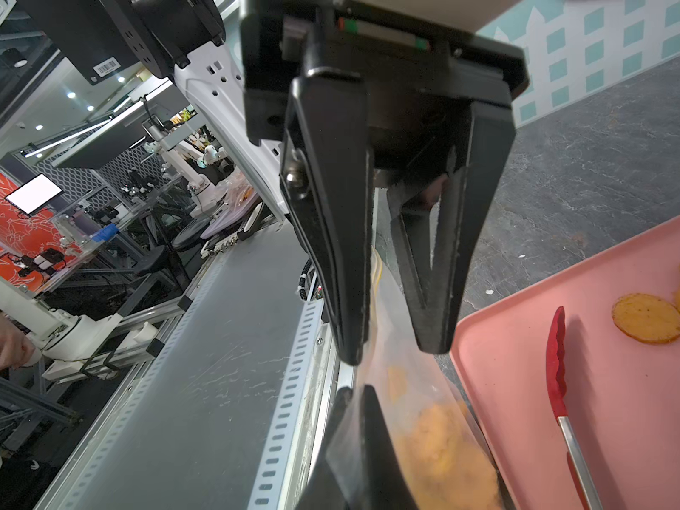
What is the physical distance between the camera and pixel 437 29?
9.1cm

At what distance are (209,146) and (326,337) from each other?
3.558 feet

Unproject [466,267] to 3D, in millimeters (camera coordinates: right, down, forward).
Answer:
(44, 4, 95)

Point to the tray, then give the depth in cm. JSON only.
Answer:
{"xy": [641, 419], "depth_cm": 18.6}

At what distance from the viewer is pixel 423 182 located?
0.12m

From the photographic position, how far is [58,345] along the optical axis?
2.458 ft

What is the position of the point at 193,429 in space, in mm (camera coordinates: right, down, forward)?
(-207, 229, 425)

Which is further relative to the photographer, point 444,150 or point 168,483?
point 168,483

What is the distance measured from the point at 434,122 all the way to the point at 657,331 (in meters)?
0.26

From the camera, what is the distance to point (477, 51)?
0.314ft

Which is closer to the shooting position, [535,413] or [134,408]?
[535,413]

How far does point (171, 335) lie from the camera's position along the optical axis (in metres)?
0.67

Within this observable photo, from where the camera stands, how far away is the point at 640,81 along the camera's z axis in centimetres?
42.1

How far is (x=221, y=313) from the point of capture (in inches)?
24.27

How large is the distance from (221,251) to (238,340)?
1.405 ft

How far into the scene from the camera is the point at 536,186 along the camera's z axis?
390 mm

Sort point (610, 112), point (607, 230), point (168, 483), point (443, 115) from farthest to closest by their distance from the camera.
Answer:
1. point (610, 112)
2. point (168, 483)
3. point (607, 230)
4. point (443, 115)

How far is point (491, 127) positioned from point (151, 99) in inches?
34.01
